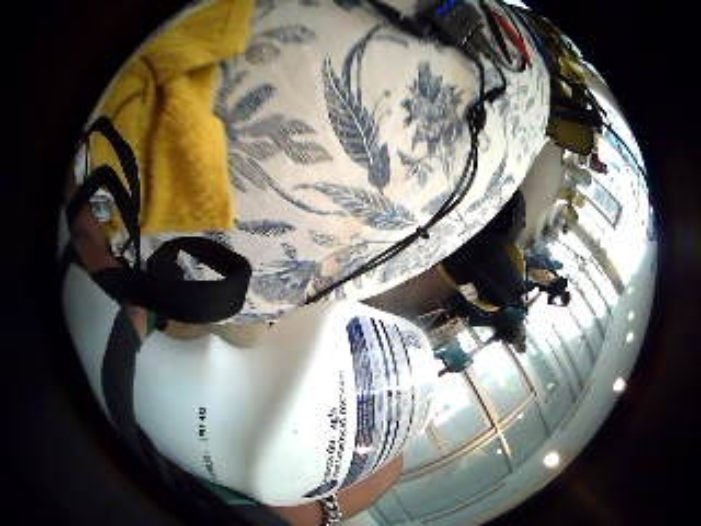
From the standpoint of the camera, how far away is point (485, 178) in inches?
6.35

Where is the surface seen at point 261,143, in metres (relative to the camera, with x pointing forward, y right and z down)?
(0.082, -0.059, -0.069)

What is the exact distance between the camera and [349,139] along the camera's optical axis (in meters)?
0.099

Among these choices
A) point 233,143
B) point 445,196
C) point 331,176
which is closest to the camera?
point 233,143

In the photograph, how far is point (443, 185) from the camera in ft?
0.496

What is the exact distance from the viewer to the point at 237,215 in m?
0.108

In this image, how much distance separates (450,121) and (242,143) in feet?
0.529

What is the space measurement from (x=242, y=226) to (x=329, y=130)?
0.319 feet

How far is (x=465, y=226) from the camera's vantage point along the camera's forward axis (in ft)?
0.700

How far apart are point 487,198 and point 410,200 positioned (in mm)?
137

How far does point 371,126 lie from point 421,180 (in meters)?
0.070

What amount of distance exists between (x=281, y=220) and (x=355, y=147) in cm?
7.9

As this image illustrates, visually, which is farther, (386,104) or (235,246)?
(235,246)

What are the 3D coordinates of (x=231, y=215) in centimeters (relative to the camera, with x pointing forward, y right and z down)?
(10.3, -9.3, -2.8)

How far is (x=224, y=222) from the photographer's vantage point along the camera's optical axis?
0.338ft

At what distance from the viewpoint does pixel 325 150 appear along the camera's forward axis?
99mm

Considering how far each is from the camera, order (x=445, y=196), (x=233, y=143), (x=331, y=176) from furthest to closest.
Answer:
1. (x=445, y=196)
2. (x=331, y=176)
3. (x=233, y=143)

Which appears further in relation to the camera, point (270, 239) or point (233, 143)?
point (270, 239)

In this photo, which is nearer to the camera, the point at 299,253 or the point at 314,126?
the point at 314,126

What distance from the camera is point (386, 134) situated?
104 mm

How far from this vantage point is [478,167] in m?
0.149

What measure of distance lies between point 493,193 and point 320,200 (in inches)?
9.31

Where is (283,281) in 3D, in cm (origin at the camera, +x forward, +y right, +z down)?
(16.9, -7.8, 3.1)
